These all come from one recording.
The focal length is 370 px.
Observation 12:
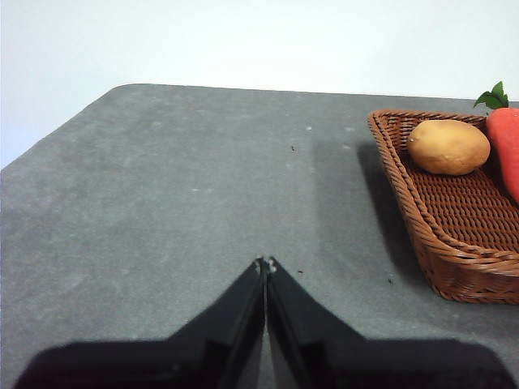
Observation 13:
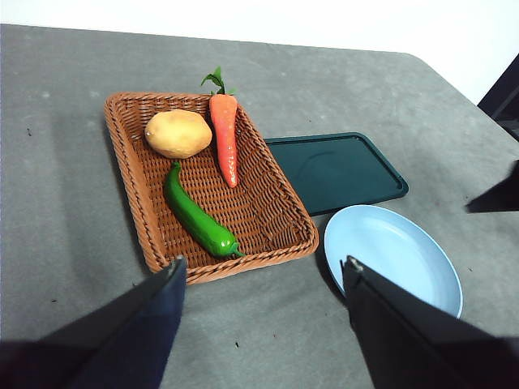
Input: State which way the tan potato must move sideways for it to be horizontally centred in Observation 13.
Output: Right
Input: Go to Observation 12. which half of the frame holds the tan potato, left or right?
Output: Right
